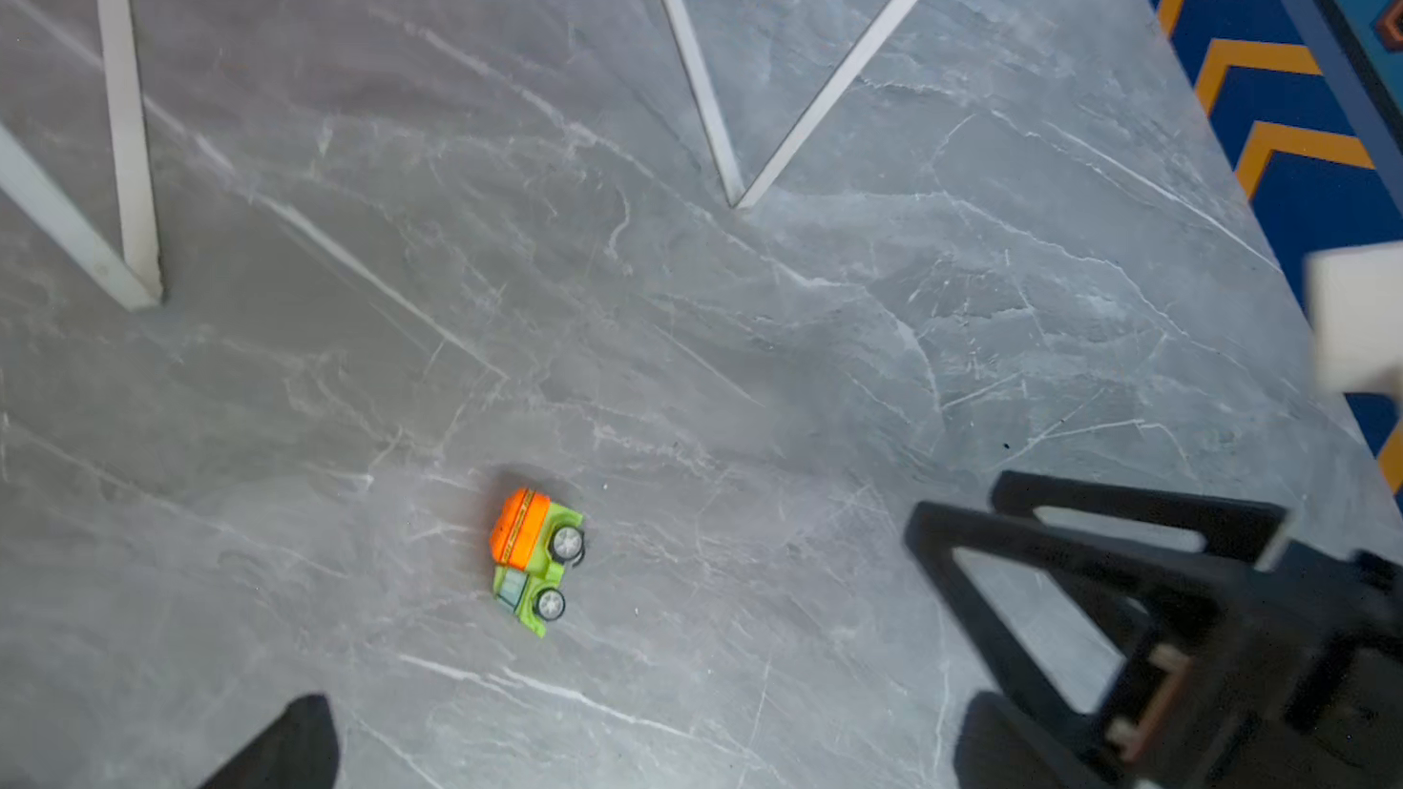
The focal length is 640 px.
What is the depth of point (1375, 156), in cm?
49.9
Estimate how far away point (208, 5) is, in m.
0.31
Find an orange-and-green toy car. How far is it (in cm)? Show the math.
Position in the image: (536, 540)
Edge pixels: (491, 546), (563, 572)
Span in pixels = √((563 - 491)² + (572 - 546)²) = 77 px
Physical span ≈ 3.0 cm
Depth = focal length · physical span / span in pixels = 640 · 3.0 / 77 = 24.9 cm
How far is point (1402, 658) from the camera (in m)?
0.13
